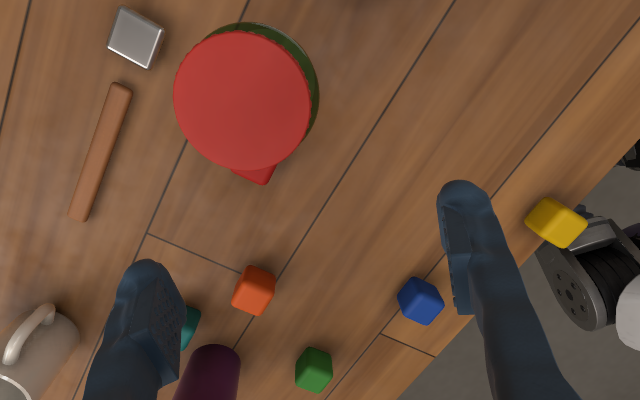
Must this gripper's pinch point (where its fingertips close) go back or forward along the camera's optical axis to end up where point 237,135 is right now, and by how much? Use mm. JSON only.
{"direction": "forward", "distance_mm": 45}

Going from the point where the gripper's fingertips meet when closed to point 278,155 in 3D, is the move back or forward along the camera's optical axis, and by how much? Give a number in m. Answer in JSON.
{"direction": "forward", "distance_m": 0.051}

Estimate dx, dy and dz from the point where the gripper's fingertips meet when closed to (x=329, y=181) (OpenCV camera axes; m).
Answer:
(0.015, -0.037, 0.199)

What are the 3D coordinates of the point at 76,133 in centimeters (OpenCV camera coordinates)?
(-21.1, -5.8, 30.5)

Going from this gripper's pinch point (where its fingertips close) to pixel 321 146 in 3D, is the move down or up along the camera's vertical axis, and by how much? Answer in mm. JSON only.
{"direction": "up", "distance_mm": 68}

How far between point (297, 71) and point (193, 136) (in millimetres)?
62

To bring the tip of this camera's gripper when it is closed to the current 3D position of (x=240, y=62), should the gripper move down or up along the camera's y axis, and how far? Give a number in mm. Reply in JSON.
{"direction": "up", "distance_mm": 84}

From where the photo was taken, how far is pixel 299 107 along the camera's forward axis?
17.5 cm

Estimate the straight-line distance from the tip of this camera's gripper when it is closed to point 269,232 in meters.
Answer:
0.223

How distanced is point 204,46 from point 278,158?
6.3 cm

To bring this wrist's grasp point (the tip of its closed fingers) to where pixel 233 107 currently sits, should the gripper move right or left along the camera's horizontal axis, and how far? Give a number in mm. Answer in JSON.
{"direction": "left", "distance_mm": 37}

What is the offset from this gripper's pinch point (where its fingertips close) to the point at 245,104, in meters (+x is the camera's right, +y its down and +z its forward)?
(-0.031, -0.067, 0.039)

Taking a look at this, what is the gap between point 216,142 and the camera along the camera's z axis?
18.1cm

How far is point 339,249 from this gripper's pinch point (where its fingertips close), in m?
0.233

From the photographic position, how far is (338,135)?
1.035 ft

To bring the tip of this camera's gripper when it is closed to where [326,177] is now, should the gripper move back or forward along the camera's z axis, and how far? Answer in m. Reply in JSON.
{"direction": "forward", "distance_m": 0.197}

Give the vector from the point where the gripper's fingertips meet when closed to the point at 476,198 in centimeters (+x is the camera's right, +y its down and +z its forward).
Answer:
(5.6, -2.0, -2.2)

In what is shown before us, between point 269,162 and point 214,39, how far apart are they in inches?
2.49

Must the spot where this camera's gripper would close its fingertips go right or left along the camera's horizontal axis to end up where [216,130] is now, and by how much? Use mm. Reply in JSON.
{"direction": "left", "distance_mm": 47}

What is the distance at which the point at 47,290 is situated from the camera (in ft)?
1.207
